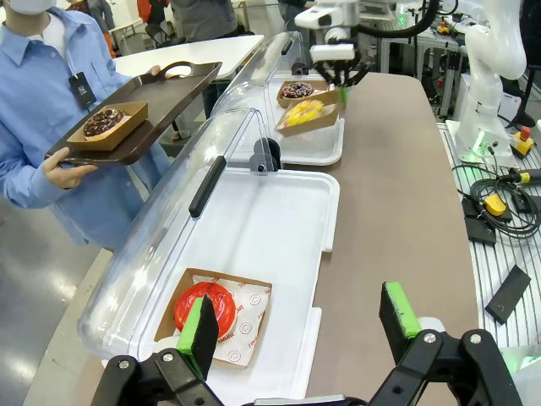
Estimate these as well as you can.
(1) depth from camera for the spot at pixel x=359, y=118
Solution: 29.8 inches from the camera.
(2) is the red donut seen at x=226, y=308 further away than 9 inches from cam
(yes/no)
Solution: yes
(3) The spot at pixel x=51, y=374 vs the spot at pixel x=213, y=336, which is nearer the lens?
Solution: That's the spot at pixel x=213, y=336.
(4) distance camera the spot at pixel x=512, y=267
Solution: The depth is 22.0 inches.
(5) What's the depth to the spot at pixel x=525, y=153?
Solution: Roughly 30.3 inches.
(6) Depth reading at the spot at pixel x=41, y=287?
Solution: It's roughly 59.8 inches from the lens.
(7) What's the distance to the spot at pixel x=374, y=94 from the camera position?
Solution: Its depth is about 33.3 inches.
